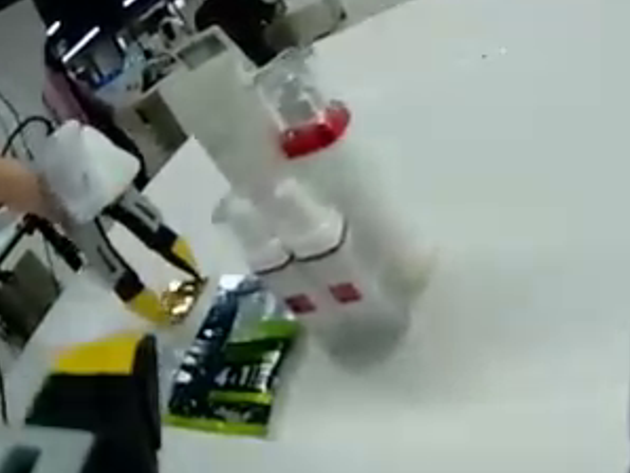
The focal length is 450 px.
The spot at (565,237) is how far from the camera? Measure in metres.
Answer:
0.241 metres
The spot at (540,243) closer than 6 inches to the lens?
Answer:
No
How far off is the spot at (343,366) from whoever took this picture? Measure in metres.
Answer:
0.272 metres
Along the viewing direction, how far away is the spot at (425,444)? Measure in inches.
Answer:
8.0 inches
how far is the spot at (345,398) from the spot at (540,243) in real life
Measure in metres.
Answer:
0.151 metres
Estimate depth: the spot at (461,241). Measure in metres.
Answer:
0.293 metres
